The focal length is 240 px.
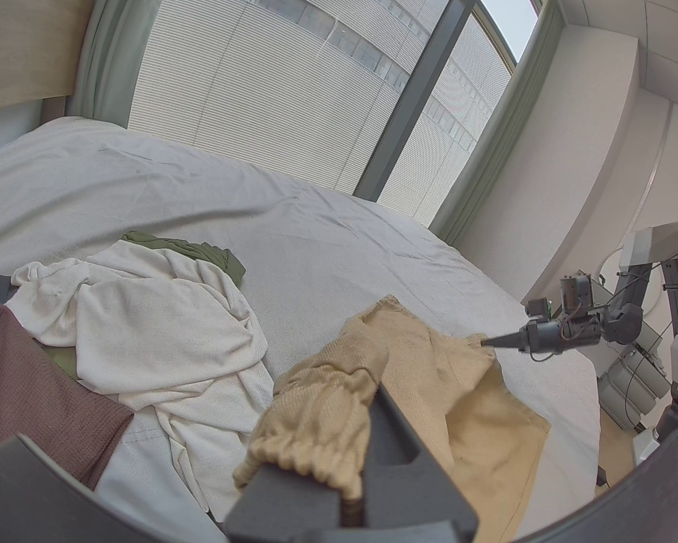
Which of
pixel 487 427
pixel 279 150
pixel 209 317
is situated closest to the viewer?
pixel 209 317

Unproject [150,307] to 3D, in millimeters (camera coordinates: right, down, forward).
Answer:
(-168, 35, 183)

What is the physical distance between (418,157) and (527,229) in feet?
3.60

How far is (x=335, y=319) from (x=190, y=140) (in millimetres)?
1061

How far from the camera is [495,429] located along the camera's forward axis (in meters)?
0.29

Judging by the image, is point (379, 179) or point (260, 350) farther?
point (379, 179)

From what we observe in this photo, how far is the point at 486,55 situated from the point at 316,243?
2.02 meters

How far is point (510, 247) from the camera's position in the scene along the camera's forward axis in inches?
67.58

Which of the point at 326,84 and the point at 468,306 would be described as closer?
the point at 468,306

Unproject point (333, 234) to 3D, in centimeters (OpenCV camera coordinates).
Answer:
(-1.5, -10.2, 65.7)

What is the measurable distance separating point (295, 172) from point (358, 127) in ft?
1.51

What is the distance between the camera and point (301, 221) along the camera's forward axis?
63.0 centimetres

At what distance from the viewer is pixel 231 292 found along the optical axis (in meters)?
0.26

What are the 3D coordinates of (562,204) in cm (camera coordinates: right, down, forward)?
(174.2, -47.4, 138.4)

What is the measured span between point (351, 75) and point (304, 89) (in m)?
0.29

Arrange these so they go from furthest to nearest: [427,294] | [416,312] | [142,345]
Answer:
[427,294], [416,312], [142,345]

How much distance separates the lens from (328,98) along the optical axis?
1.08 meters

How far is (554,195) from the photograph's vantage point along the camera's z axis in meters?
1.43

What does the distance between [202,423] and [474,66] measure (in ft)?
7.12

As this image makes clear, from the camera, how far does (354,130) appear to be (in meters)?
1.26

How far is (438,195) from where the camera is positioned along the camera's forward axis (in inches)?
70.42

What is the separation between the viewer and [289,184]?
93.3 centimetres
